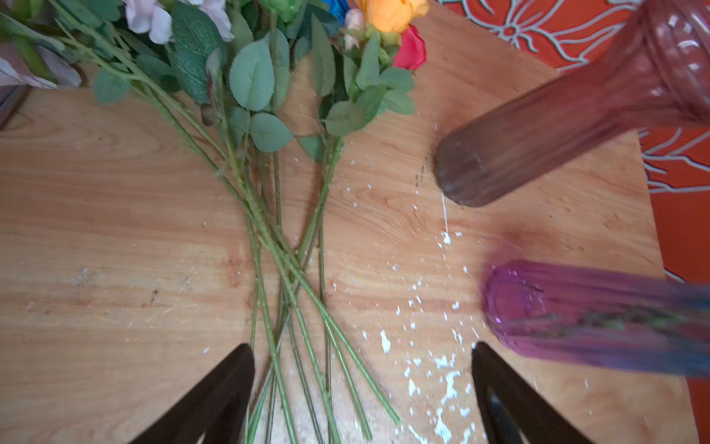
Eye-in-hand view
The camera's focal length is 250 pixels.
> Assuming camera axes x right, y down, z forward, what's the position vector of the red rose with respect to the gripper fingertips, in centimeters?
5.8, -22.0, 19.6
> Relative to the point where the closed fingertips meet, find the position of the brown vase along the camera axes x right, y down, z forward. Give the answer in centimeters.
17.8, -12.6, 6.0
